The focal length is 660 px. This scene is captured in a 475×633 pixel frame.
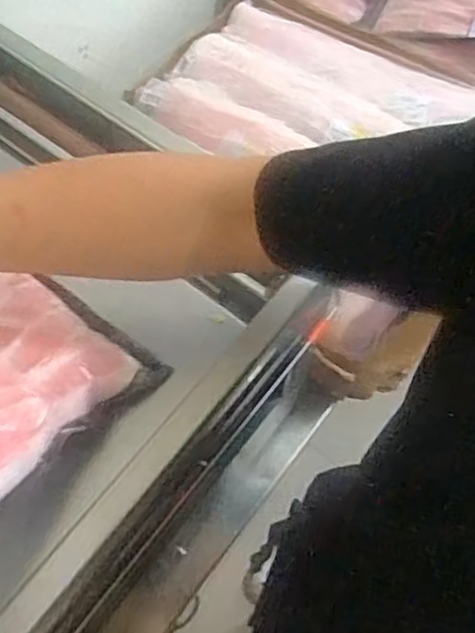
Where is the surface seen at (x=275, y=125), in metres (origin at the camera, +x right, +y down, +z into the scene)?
(0.057, -0.289, 0.966)

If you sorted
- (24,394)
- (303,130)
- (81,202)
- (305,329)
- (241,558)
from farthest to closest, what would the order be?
(241,558) → (303,130) → (305,329) → (24,394) → (81,202)

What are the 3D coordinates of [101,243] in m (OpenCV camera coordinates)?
(-0.093, -0.050, 0.447)

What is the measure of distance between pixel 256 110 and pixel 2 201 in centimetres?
62.8

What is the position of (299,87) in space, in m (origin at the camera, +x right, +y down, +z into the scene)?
(0.097, -0.360, 0.999)

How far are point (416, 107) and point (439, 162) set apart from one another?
0.673 meters

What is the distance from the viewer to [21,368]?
19.45 inches

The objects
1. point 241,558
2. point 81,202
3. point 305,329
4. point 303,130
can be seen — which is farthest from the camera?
point 241,558

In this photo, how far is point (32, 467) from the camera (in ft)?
1.519

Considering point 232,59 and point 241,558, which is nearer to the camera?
point 232,59

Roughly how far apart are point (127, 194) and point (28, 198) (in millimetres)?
63

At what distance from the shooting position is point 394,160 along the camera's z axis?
1.202 feet

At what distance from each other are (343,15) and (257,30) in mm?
180

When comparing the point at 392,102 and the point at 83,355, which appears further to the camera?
the point at 392,102

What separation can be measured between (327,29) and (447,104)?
25.0 cm

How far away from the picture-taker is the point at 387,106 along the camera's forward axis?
98.0 centimetres

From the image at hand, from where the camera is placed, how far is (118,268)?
461 millimetres

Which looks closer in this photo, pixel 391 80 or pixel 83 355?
pixel 83 355

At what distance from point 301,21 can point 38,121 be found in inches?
23.70

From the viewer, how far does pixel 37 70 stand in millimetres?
634

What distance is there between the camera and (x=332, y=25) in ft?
3.523

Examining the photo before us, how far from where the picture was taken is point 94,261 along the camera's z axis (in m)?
0.456

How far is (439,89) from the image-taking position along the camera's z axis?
96.4 centimetres
